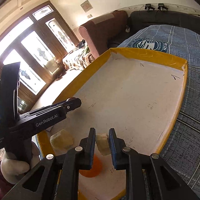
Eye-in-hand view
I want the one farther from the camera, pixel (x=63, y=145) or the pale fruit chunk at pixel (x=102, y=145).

pixel (x=63, y=145)

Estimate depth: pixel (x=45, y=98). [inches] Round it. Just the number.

89

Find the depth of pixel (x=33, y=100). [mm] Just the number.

2468

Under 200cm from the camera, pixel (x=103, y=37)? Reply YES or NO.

YES.

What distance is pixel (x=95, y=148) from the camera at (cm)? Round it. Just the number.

14

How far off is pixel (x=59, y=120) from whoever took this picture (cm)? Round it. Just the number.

11

